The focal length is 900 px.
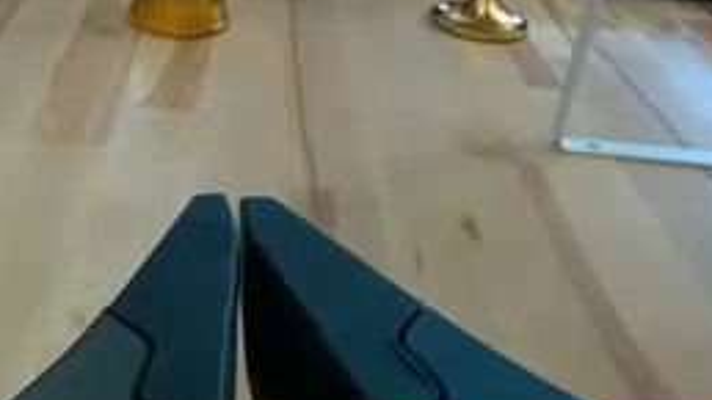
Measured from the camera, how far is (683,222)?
466mm

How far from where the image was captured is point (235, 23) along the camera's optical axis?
0.596 meters

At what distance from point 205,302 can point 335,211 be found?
1.132ft

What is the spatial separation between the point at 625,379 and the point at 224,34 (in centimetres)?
33.2

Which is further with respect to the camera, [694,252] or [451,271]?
[694,252]

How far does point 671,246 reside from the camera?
445mm

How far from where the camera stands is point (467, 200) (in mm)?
450

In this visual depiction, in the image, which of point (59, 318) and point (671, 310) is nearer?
point (59, 318)

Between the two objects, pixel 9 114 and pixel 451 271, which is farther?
pixel 9 114

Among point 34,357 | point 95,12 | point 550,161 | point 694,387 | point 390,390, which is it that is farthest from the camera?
point 95,12

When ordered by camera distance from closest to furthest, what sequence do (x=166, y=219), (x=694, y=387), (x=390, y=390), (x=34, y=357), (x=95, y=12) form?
(x=390, y=390) < (x=34, y=357) < (x=694, y=387) < (x=166, y=219) < (x=95, y=12)

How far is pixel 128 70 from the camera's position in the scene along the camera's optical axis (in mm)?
513

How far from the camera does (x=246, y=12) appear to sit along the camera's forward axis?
620 millimetres

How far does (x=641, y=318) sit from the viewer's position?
393mm

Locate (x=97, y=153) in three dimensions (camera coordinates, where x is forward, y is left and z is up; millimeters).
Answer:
(429, 127, 22)

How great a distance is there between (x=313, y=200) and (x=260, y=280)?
337 mm

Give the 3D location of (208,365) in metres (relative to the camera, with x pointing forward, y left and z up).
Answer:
(0.067, 0.011, -0.012)

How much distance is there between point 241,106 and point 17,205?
0.510 ft

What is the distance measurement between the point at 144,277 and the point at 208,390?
0.81 inches

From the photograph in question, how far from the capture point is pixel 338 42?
1.945ft

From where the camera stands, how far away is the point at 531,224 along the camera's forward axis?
44.0 centimetres

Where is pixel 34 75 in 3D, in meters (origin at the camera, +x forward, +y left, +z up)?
(0.486, 0.183, 0.070)

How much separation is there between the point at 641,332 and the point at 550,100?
20.9 centimetres
